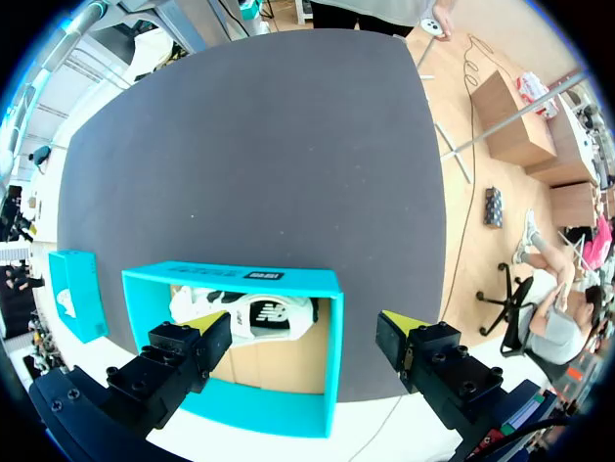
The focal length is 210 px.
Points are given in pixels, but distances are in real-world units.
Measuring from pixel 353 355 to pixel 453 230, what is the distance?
43.03 inches

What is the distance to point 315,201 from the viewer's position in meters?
0.371

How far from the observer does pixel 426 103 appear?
356 mm

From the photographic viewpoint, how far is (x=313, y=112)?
37.2cm

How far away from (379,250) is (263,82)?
443 millimetres

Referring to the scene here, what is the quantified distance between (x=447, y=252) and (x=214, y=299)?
49.60 inches

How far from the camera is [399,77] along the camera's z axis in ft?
1.181

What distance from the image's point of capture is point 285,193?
0.374 m

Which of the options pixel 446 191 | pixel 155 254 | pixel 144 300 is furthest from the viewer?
pixel 446 191

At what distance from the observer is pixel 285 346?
366 millimetres

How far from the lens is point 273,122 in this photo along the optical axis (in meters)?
0.378

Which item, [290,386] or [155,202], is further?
[155,202]

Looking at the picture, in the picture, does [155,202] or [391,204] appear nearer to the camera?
[391,204]

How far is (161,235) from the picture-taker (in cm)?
39.3

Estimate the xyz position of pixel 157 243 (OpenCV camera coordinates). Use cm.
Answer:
(-35.1, 2.7, 39.3)

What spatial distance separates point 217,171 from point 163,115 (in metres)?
0.289

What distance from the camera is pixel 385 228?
1.188ft

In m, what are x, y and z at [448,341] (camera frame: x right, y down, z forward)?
(0.056, 0.043, 0.060)

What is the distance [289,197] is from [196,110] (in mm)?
338

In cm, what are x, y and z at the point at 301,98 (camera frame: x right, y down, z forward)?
(-1.2, -28.1, 37.4)

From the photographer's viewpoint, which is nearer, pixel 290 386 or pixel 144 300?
pixel 144 300

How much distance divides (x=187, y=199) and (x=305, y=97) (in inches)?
13.09

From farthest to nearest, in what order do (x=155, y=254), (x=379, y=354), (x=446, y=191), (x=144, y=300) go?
(x=446, y=191)
(x=155, y=254)
(x=379, y=354)
(x=144, y=300)
